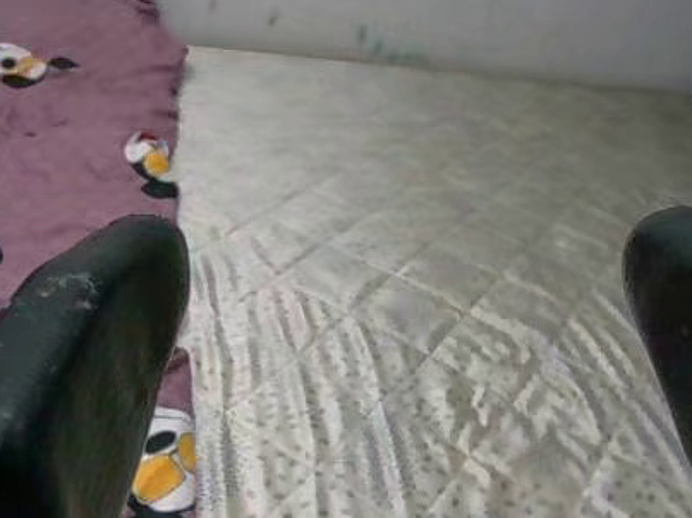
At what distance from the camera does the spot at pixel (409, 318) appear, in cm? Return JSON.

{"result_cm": 76.1}

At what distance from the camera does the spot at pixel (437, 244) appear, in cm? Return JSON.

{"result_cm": 88.8}

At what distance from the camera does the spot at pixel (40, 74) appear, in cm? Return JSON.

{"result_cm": 101.2}

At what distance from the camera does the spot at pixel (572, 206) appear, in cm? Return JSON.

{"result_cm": 103.9}

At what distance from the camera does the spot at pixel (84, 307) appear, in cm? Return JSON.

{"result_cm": 7.2}

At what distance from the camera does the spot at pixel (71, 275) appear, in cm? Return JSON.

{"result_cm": 7.7}

